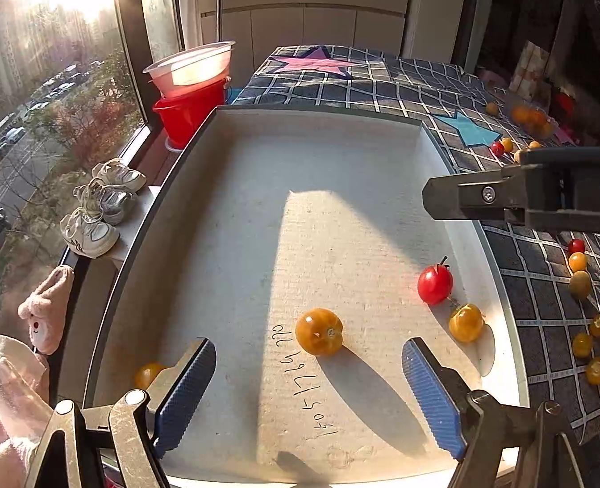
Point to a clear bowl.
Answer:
[193,72]

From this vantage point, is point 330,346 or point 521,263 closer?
point 330,346

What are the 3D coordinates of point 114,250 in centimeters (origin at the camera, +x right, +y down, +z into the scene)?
(-51.1, 0.6, 63.3)

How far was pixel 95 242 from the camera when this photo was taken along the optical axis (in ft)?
1.92

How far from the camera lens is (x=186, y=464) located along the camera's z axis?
93 mm

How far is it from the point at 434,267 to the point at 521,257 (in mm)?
116

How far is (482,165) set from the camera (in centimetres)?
25.8

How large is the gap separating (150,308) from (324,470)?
0.13 m

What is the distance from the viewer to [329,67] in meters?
0.45

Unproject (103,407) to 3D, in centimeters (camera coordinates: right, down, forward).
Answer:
(-6.3, 4.9, 5.8)

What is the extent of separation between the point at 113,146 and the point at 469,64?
1927 mm

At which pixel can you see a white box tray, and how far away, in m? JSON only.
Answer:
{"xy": [320, 121], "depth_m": 0.250}

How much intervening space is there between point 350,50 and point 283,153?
48.8 centimetres

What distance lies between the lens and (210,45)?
0.98m

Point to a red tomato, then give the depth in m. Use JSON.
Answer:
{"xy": [435, 283], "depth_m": 0.141}

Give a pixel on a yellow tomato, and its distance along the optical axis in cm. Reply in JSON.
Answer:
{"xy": [318, 332], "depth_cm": 11.9}

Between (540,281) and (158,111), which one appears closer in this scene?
(540,281)

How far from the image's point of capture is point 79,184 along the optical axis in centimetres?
72.3

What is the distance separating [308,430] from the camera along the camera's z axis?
0.11 meters

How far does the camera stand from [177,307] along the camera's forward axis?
14.7 cm
